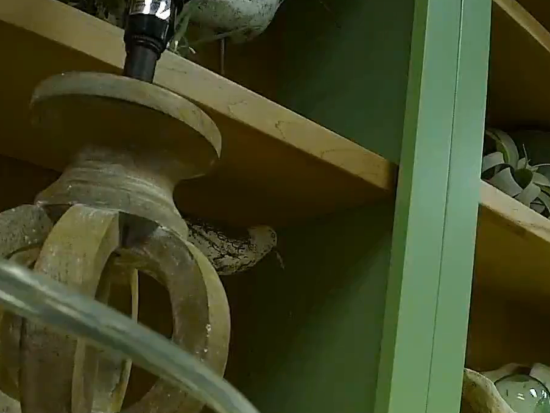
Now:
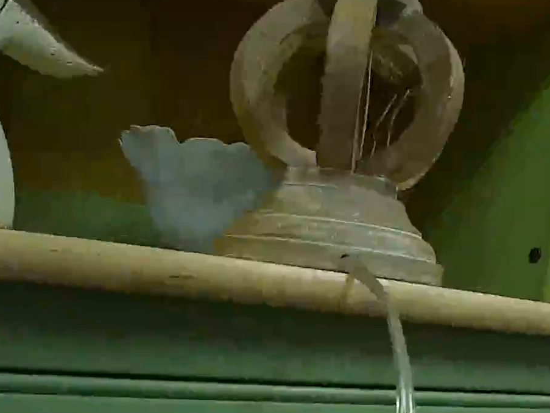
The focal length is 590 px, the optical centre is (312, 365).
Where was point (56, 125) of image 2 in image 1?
out of view
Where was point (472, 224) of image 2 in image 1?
[290, 410]
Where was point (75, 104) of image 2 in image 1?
out of view
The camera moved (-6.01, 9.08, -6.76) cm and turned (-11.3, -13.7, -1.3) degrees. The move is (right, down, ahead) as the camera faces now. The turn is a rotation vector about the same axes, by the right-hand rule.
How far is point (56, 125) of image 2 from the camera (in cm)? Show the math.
Match in image 1: out of view, so can't triangulate
Depth ≈ 60.3 cm
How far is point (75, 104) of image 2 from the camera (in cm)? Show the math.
Match in image 1: out of view, so can't triangulate
Depth ≈ 60.7 cm
